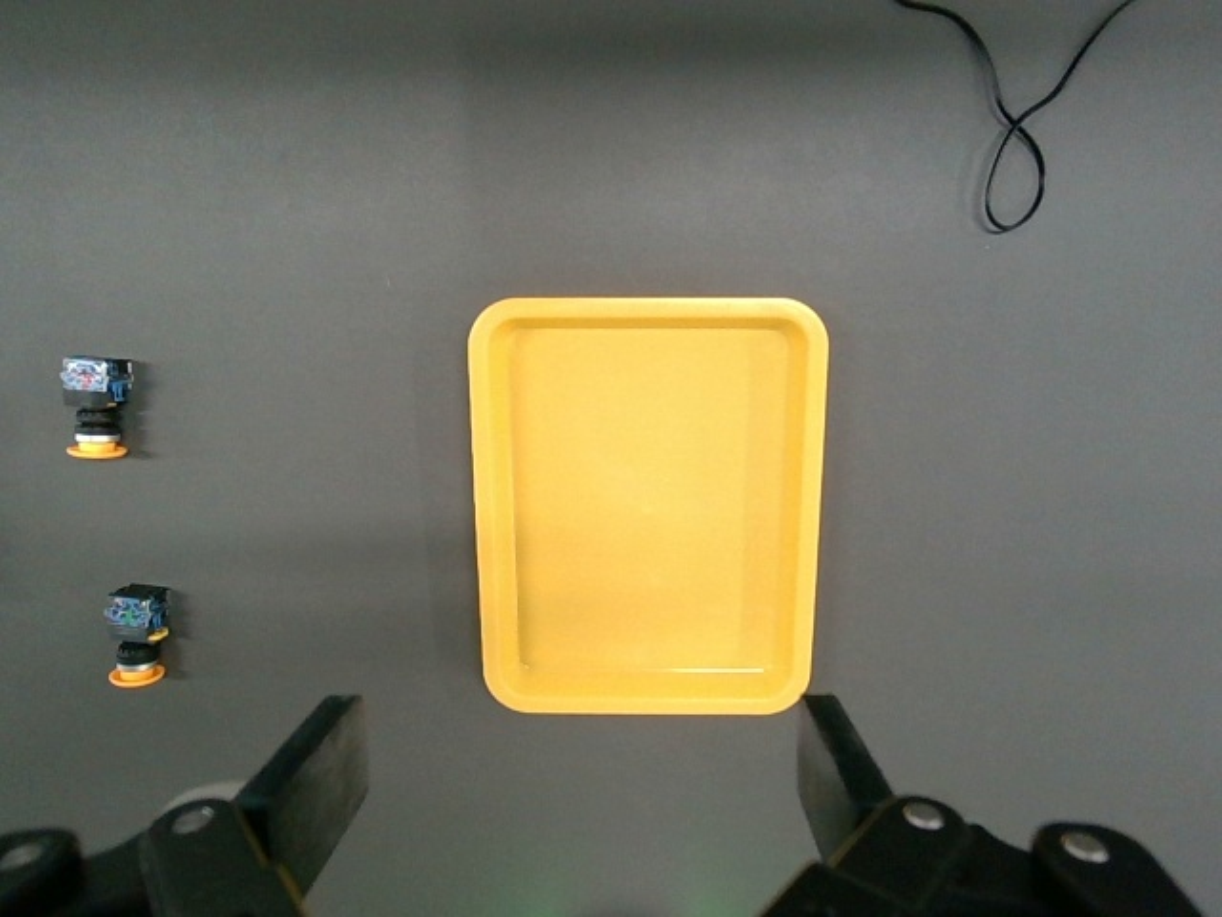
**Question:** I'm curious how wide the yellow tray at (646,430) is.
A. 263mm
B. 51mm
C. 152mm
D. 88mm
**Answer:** A

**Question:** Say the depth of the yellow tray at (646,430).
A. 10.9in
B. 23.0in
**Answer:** B

